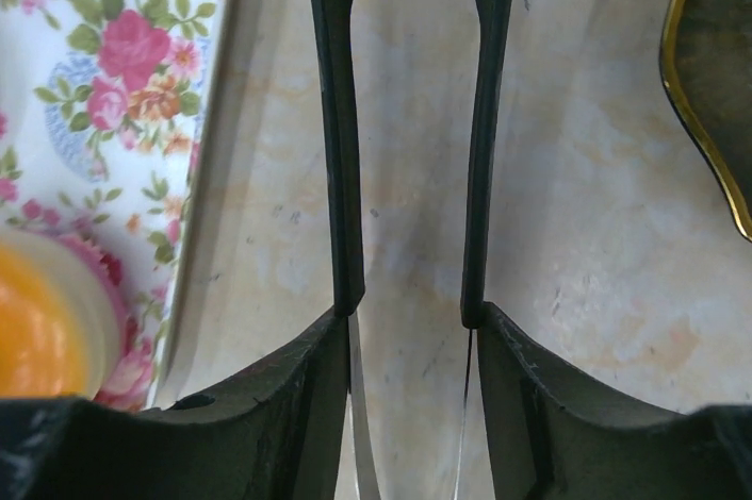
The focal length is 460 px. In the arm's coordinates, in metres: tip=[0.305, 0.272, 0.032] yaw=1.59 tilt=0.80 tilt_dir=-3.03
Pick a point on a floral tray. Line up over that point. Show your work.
Floral tray: pixel (97, 57)
Where the gripper would land: (421, 304)
Error right in the image ≈ -0.112 m
Error up in the image ≈ 0.086 m
Image right, in the arm's axes = (cos(yaw), sin(yaw)) = (cos(1.59), sin(1.59)) = (-0.019, 1.000)
Image up, in the arm's axes = (-sin(yaw), cos(yaw)) = (-1.000, -0.019)
Move = error right * image right + error up * image up = -0.112 * (-0.019, 1.000) + 0.086 * (-1.000, -0.019) = (-0.084, -0.114) m
New position = tip + move = (0.305, 0.272) + (-0.084, -0.114) = (0.221, 0.158) m
Distance to move = sqrt((-0.084)^2 + (-0.114)^2) = 0.142 m
Lined up before the move (within 0.02 m)? 0.142 >= 0.02, so no
